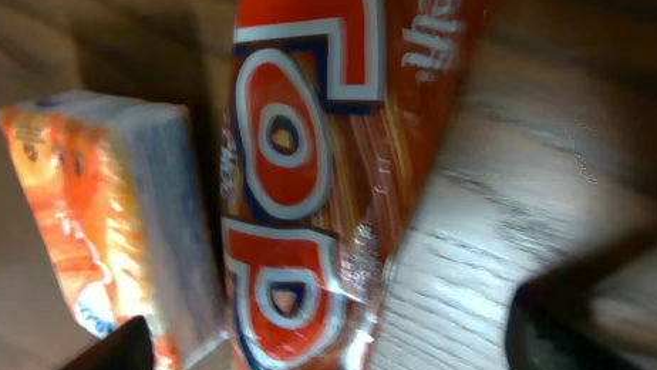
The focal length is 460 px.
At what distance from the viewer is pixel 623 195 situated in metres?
0.078

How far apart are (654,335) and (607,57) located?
0.168 ft

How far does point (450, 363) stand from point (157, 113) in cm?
9.2

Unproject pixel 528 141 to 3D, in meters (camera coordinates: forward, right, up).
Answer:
(0.082, 0.036, 0.008)

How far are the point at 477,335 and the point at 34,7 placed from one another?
0.516ft

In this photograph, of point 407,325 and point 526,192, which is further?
point 407,325

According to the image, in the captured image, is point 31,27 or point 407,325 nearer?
point 407,325

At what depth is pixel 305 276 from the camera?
91 millimetres

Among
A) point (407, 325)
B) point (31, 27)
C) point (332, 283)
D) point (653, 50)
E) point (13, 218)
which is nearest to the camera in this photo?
point (653, 50)

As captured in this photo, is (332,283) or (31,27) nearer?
(332,283)

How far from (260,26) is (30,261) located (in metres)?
0.201

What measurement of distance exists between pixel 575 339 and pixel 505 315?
2.4cm

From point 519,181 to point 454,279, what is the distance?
27 millimetres

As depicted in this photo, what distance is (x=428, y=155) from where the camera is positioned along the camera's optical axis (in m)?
0.077

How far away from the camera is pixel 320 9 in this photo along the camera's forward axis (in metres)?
0.071

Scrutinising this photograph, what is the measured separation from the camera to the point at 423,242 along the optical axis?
0.102 meters

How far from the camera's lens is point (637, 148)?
0.244ft

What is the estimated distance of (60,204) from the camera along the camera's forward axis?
0.117 metres

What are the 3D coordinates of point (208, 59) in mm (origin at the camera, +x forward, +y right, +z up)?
(112, -29, 31)

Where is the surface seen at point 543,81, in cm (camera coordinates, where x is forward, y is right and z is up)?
(7.7, 3.6, 1.7)

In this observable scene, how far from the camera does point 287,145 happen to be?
0.277 feet

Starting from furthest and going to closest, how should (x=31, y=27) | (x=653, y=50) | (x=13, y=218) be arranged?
(x=13, y=218)
(x=31, y=27)
(x=653, y=50)

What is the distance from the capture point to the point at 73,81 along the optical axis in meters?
0.144
